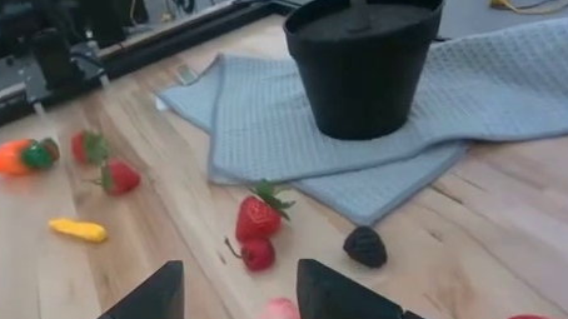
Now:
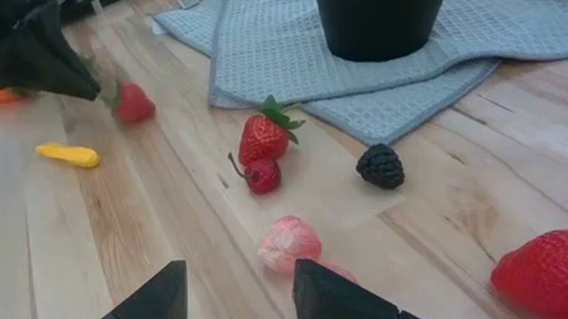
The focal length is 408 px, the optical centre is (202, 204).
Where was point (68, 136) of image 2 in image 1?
[77, 211]
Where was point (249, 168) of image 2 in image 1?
[245, 247]
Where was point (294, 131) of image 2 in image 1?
[286, 210]
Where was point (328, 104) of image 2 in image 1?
[317, 182]
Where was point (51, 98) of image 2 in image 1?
[62, 172]
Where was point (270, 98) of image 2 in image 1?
[263, 179]
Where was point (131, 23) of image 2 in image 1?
[136, 98]
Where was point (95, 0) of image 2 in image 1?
[103, 76]
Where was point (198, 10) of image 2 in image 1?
[198, 87]
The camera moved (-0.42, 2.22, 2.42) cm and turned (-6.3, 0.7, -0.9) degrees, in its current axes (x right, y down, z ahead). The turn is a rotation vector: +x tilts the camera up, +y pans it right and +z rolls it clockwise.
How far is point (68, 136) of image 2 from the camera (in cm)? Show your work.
Same point in image 1: (77, 211)
Lens distortion: small
With the camera's turn undone = (77, 211) rotated by (6.3, -0.7, 0.9) degrees = (71, 164)
Parallax in y = 164 − 136 = 28 px
Pixels from centre = 164 − 204 = -40 px
Depth = (focal length × move down − pixels from centre × move ahead) / parallax = (408 × 2.22 − (-40) × 2.42) / 28 = (905.76 − (-96.8)) / 28 = 1002.56 / 28 = 35.8 cm
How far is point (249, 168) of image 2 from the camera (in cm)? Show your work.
Same point in image 1: (245, 247)
Lens distortion: small
With the camera's turn undone = (245, 247) rotated by (6.3, -0.7, 0.9) degrees = (239, 203)
Parallax in y = 203 − 168 = 35 px
Pixels from centre = 203 − 204 = -1 px
Depth = (focal length × move down − pixels from centre × move ahead) / parallax = (408 × 2.22 − (-1) × 2.42) / 35 = (905.76 − (-2.42)) / 35 = 908.18 / 35 = 25.9 cm
